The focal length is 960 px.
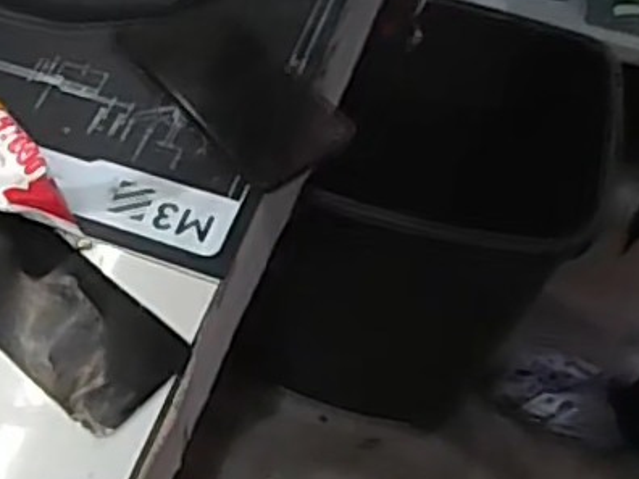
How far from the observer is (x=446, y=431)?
4.348ft

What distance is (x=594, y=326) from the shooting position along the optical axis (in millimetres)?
1343

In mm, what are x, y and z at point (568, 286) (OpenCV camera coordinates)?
(319, 61, 1353)

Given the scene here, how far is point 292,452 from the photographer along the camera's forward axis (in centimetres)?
130.3

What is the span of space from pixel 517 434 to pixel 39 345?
0.912 metres

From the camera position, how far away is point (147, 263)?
1.789 ft

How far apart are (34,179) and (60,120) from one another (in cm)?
7.4

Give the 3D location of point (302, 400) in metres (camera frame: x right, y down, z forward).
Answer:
(-0.026, 0.224, 1.359)

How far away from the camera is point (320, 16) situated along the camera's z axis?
66.8cm

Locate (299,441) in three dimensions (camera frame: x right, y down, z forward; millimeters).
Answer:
(-30, 270, 1311)

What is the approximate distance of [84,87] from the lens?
0.612 metres

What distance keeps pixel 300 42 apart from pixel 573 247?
1.467 ft

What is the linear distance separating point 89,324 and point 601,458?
0.958 m

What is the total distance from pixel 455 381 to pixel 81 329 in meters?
0.869

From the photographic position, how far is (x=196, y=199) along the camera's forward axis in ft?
1.870

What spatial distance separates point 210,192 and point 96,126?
90mm

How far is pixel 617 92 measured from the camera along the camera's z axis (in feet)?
3.358

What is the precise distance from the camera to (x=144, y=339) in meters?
0.521
